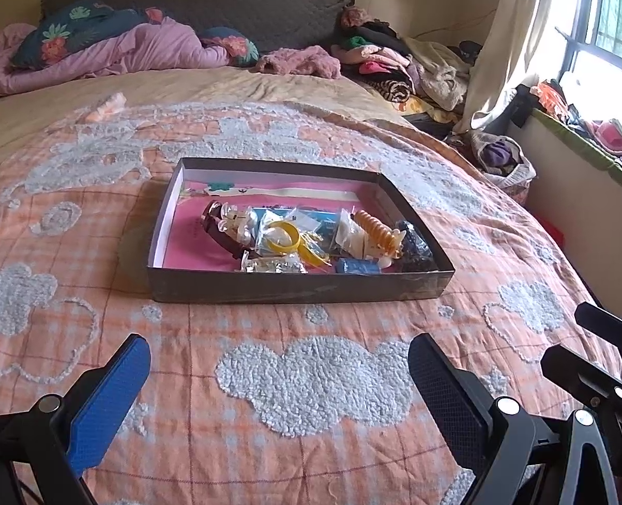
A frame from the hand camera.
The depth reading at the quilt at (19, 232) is 27.0cm.
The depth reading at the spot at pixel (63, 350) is 19.1cm.
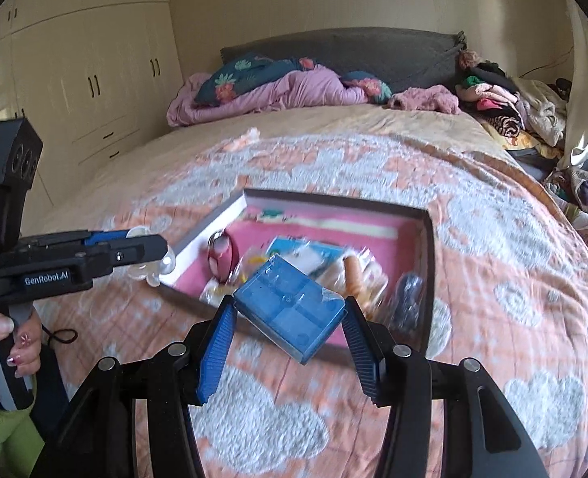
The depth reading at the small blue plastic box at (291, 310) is 9.8cm.
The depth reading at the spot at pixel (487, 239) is 29.1cm.
